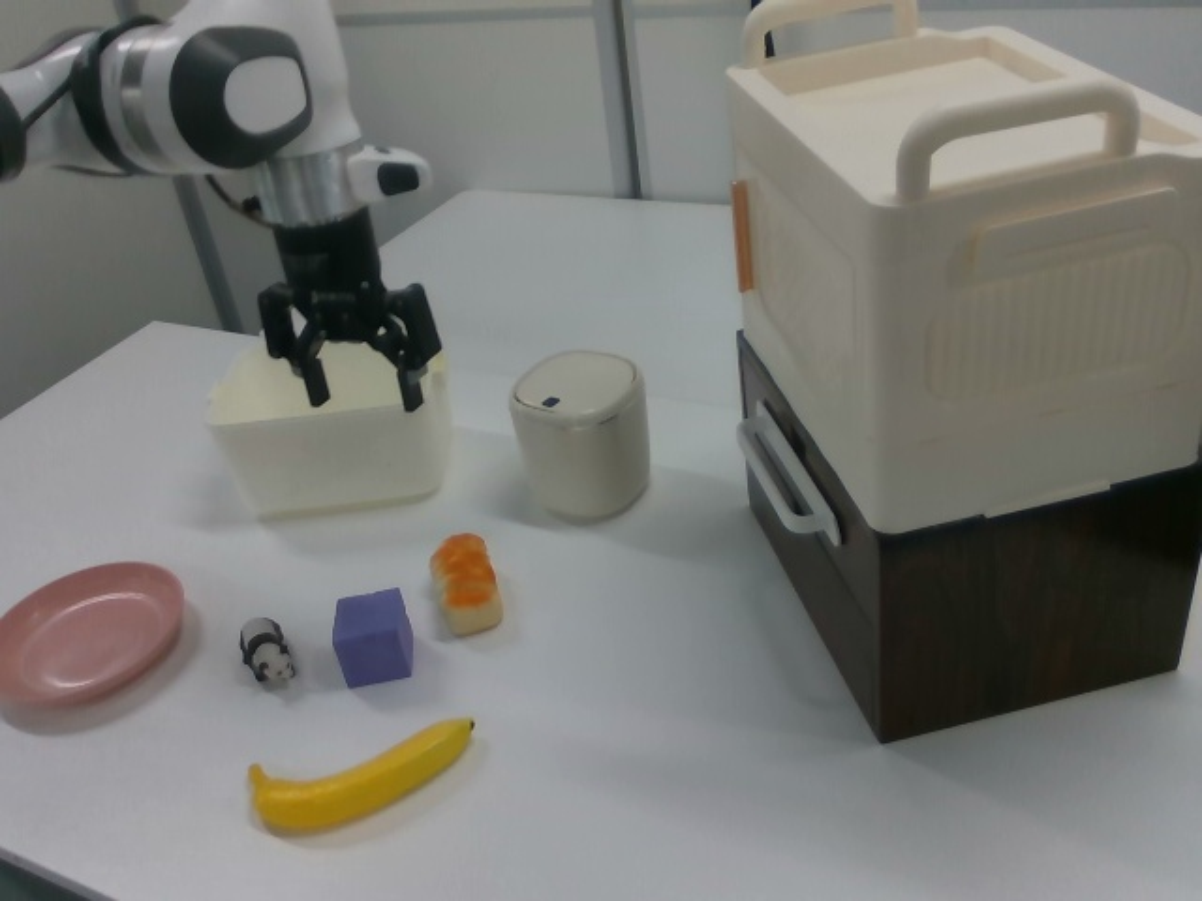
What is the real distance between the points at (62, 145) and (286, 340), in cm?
24.6
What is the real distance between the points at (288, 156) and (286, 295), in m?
0.138
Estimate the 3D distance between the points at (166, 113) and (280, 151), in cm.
10.7
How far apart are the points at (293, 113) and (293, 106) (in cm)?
0.5
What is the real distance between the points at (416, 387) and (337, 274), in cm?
11.1
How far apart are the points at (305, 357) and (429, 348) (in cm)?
11.2
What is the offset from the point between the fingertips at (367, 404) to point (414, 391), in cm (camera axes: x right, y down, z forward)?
4.5, -0.9, -3.3
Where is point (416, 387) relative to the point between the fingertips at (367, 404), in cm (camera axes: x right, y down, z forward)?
4.7, -1.2, -3.5
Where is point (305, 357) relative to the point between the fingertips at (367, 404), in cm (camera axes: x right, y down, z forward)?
-4.8, -3.8, -1.7
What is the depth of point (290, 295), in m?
0.924
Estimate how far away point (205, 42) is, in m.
0.723
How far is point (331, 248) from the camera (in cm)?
85.9
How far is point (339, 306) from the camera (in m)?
0.904
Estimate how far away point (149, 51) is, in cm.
72.5
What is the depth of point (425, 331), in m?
0.909
